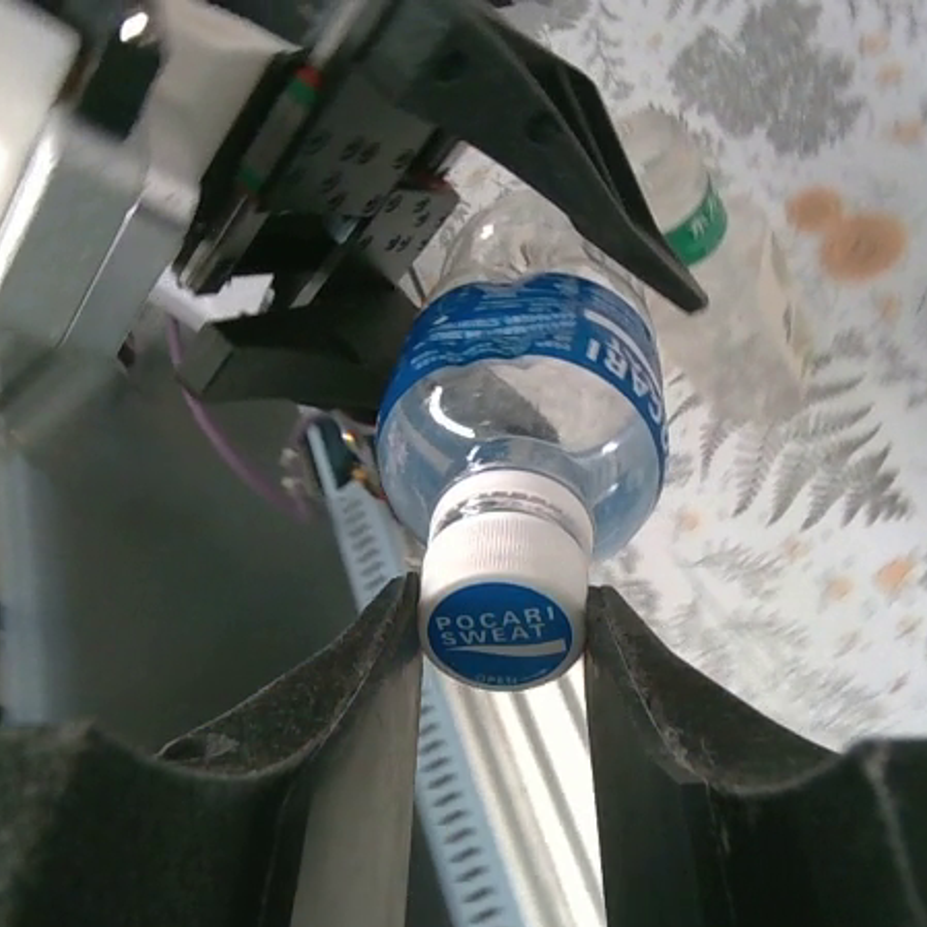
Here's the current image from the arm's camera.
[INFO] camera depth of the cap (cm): 13.3
